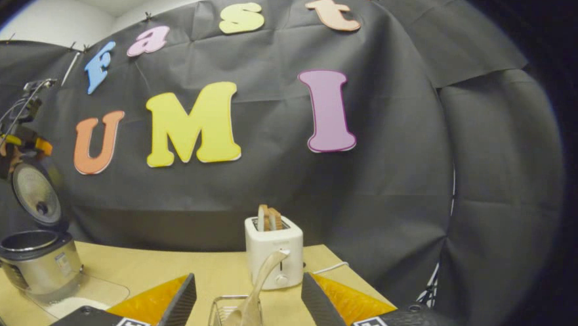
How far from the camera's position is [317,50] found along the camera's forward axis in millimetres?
710

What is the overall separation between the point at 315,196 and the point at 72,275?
734 millimetres

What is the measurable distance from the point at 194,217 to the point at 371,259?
604 millimetres

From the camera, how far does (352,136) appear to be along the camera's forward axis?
644 mm

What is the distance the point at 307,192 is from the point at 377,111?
39.1 cm

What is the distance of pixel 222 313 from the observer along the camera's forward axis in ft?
0.73

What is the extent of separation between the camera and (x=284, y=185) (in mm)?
650

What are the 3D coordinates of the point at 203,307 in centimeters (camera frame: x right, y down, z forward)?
(-15.8, 32.2, 30.8)

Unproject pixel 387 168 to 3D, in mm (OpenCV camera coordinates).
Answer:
(319, 7, 647)

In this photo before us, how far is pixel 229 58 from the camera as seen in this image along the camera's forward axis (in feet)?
2.33

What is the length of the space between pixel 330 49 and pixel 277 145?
19.08 inches

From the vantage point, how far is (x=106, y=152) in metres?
0.64

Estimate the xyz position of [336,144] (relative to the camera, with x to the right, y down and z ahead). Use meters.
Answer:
(0.146, -0.067, 0.640)

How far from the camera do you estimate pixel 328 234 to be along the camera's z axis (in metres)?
0.68

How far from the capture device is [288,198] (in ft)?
2.14

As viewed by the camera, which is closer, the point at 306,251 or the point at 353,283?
the point at 353,283

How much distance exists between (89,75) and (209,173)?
104.0 cm

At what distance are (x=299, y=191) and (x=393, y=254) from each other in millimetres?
388

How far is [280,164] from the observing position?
648 millimetres

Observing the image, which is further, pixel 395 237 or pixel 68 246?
pixel 395 237

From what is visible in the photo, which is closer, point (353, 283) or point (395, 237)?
point (353, 283)
